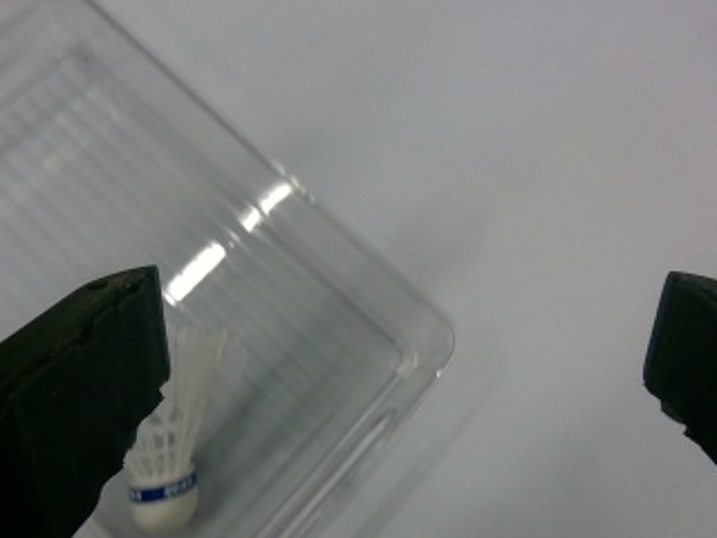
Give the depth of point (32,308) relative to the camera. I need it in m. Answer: 0.229
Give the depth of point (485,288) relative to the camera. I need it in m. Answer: 0.247
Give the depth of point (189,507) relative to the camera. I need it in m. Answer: 0.212
